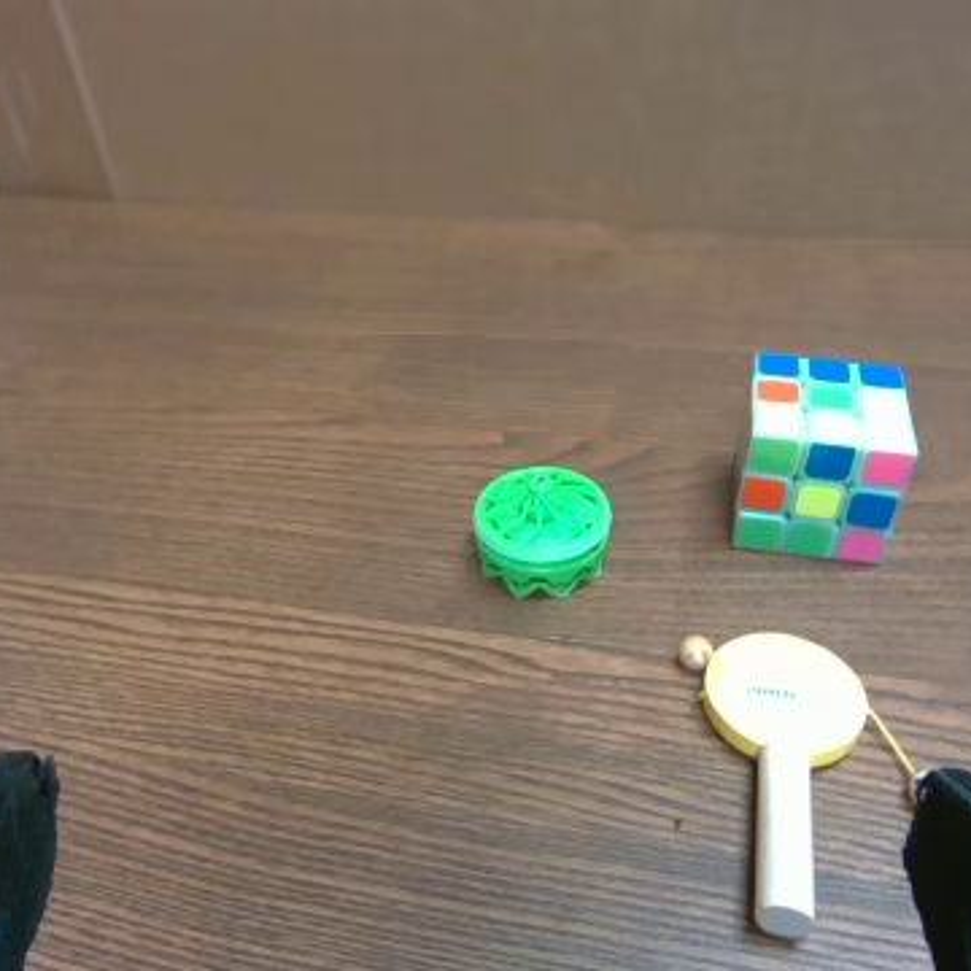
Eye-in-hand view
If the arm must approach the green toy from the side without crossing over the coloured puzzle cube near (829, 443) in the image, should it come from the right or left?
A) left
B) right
A
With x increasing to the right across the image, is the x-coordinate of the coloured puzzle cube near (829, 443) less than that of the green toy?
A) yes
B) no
B
